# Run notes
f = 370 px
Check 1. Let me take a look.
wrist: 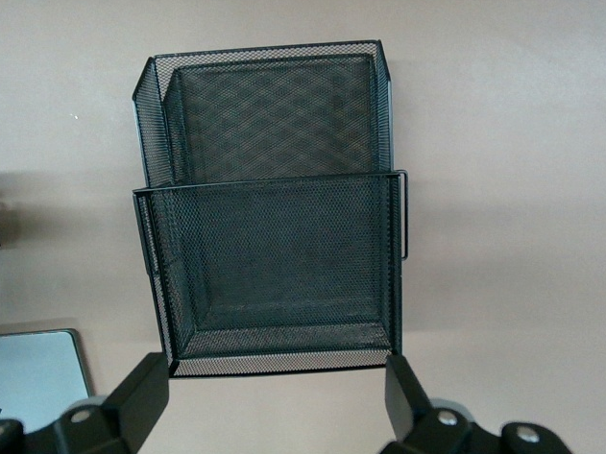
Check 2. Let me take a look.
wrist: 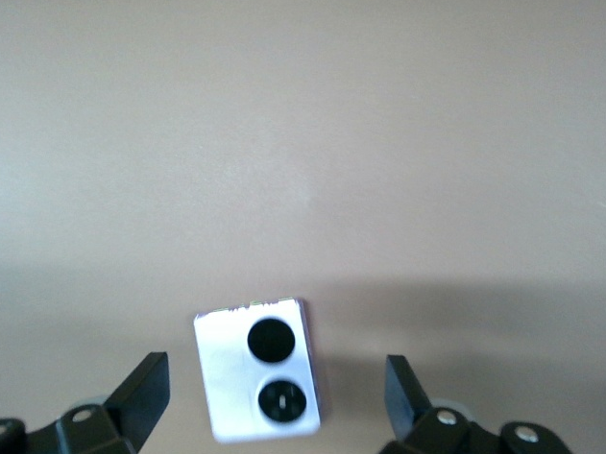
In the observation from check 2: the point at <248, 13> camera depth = 27cm
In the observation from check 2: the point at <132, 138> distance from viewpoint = 28cm
